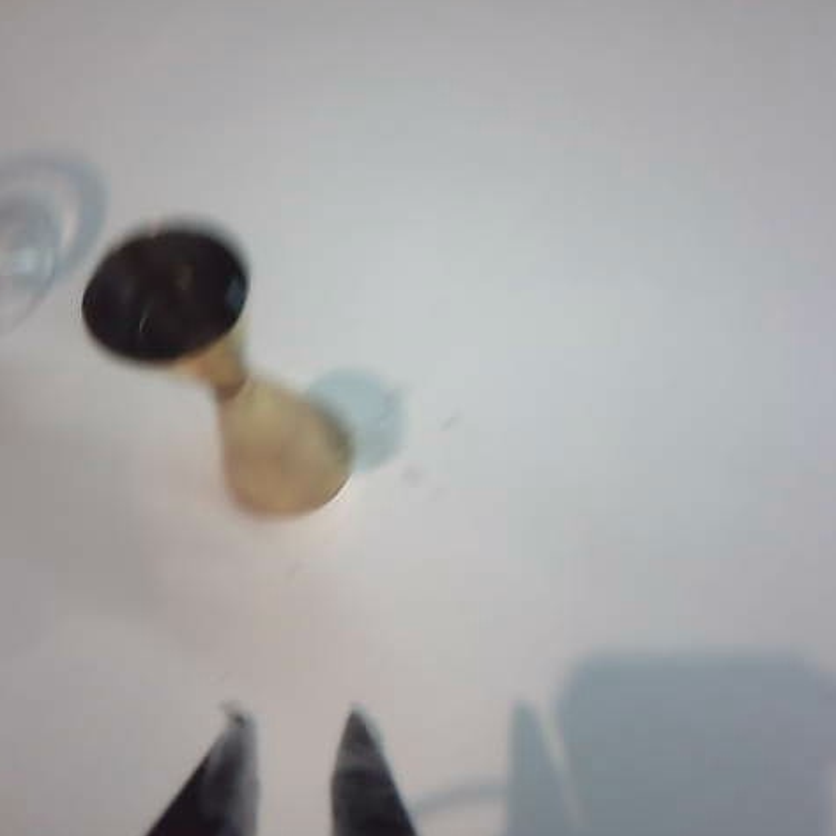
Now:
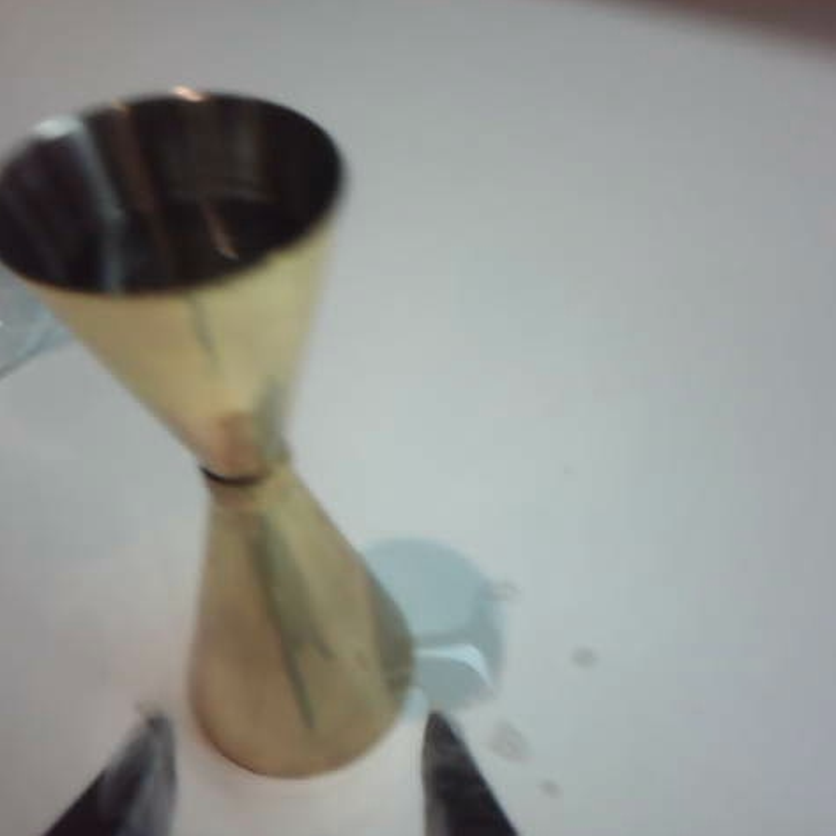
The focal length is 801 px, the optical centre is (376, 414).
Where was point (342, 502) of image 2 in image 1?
[293, 351]
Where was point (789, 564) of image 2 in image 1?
[571, 338]
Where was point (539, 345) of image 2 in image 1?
[410, 205]
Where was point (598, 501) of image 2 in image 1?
[455, 318]
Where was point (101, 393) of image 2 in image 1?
hidden
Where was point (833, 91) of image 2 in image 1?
out of view
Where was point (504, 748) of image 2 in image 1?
[410, 478]
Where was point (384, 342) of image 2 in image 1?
[300, 222]
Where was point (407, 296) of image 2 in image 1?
[310, 178]
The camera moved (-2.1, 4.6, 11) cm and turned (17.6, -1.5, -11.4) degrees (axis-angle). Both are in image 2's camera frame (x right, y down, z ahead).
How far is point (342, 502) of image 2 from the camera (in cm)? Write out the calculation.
Match in image 1: (293, 351)
Lens distortion: small
Corrected for the turn = (293, 351) rotated by (-17.6, 1.5, 11.4) degrees = (302, 585)
Shift in y = 585 - 502 = 83 px
Pixels from centre = 585 - 414 = 171 px
Depth = (focal length * move down - pixels from centre * move ahead) / shift = (801 * 4.6 - 171 * 11) / 83 = (3684.6 - 1881) / 83 = 1803.6 / 83 = 21.7 cm
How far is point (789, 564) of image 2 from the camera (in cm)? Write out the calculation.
Match in image 1: (571, 338)
Lens distortion: small
Corrected for the turn = (571, 338) rotated by (-17.6, 1.5, 11.4) degrees = (585, 630)
Shift in x = 585 - 789 = -204 px
Pixels from centre = 585 - 376 = 209 px
Depth = (focal length * move right - pixels from centre * move ahead) / shift = (801 * (-2.1) - 209 * 11) / (-204) = (-1682.1 - 2299) / (-204) = -3981.1 / (-204) = 19.5 cm
